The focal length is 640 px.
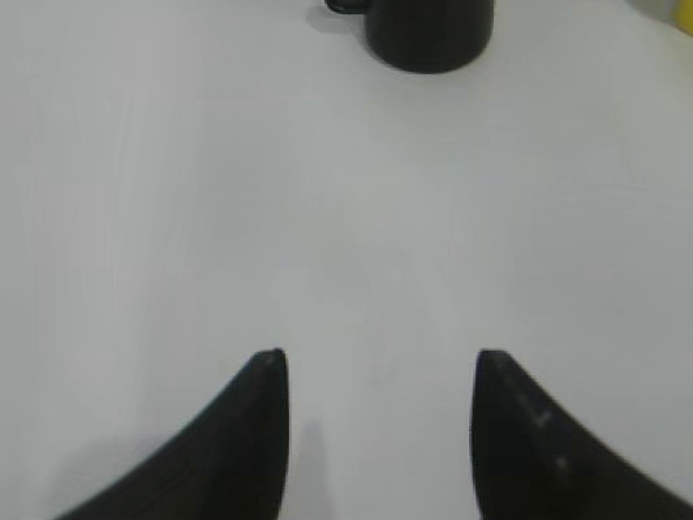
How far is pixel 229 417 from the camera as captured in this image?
9.3 centimetres

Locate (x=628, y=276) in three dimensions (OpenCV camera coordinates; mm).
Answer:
(145, 9, 328)

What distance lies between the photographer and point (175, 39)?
18.29 inches

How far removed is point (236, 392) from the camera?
3.93 inches

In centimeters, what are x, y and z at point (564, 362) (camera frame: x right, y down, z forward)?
(10.3, 4.8, 30.3)

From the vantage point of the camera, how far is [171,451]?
0.085 metres

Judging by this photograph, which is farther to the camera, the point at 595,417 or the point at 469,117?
the point at 469,117

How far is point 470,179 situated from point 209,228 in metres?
0.153

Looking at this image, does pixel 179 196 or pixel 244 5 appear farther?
pixel 244 5

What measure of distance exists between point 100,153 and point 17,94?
0.298 ft

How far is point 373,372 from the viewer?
1.002ft

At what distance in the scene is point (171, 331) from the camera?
0.324 m

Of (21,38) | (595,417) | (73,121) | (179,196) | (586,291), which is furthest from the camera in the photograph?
(21,38)

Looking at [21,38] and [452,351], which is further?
[21,38]

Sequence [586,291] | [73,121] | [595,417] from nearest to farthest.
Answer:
[595,417]
[586,291]
[73,121]

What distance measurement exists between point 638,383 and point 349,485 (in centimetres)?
13.9

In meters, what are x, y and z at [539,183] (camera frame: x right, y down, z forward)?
(0.112, -0.045, 0.367)

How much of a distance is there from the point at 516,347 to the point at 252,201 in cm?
16.8

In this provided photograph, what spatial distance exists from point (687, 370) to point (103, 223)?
31.0cm

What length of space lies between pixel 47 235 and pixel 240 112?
13.7 cm

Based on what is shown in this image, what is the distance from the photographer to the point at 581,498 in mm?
73

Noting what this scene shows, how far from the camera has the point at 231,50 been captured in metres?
0.455

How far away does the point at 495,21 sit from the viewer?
45.9 cm
